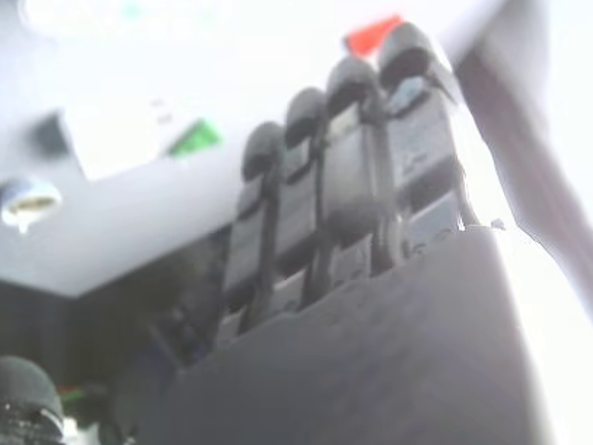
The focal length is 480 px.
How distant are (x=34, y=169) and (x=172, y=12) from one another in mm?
183

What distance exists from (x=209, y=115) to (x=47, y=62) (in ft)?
0.558

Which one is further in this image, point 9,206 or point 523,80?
point 523,80

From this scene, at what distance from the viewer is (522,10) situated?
53.9 centimetres

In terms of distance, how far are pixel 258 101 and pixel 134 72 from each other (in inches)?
6.05

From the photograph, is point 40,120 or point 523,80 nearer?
point 40,120

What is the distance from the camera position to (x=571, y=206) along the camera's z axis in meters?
0.631

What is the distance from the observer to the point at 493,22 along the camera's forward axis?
57.7cm

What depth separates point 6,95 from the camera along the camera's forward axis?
255mm

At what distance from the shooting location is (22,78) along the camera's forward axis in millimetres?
251

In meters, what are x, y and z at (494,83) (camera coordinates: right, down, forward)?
(0.249, -0.175, 0.623)

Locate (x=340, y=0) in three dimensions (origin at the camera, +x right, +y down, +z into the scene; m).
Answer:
(0.031, -0.161, 0.353)

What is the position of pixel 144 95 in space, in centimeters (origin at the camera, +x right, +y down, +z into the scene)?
(-10.5, -8.8, 33.0)

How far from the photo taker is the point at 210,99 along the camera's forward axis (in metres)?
0.384

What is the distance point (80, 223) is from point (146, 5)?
322mm

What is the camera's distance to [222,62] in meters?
0.342

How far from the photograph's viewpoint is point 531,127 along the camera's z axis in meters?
0.615

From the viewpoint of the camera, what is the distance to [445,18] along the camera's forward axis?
0.492m

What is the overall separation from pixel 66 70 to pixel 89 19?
81mm

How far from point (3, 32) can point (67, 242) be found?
1.059 ft
